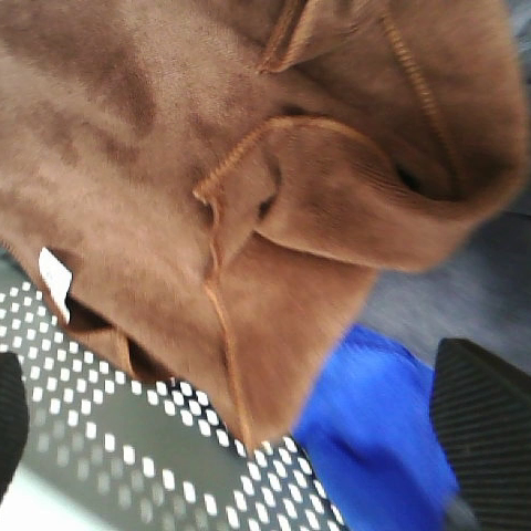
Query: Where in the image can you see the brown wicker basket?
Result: No brown wicker basket in view
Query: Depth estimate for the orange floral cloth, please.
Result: Orange floral cloth not visible
Query: How far in front of the tool tip does the small white tag sit along the approach axis, ignoring sideways offset?
Result: 0.172 m
Query: To reach the towel at <204, 188>, how far do I go left or right, up or down, forward or back?
Result: Left 0.006 m, then up 0.022 m, then forward 0.084 m
